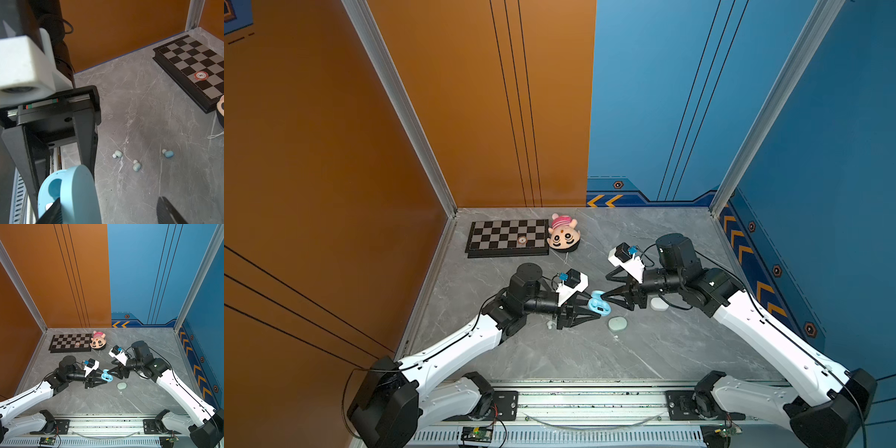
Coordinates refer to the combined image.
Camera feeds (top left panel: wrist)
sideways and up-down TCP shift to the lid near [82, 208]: Left by 0.02 m / down by 0.00 m
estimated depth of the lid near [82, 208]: 0.09 m
